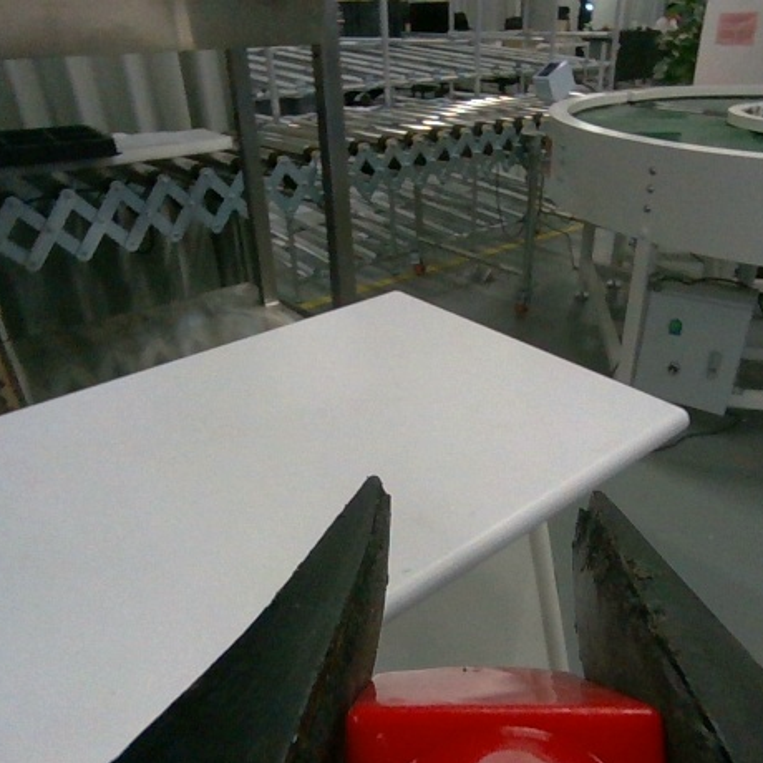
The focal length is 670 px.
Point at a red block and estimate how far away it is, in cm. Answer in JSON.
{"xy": [503, 733], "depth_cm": 6.6}
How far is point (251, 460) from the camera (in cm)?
62.2
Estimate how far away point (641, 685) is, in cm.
7.2
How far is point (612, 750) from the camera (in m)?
0.066
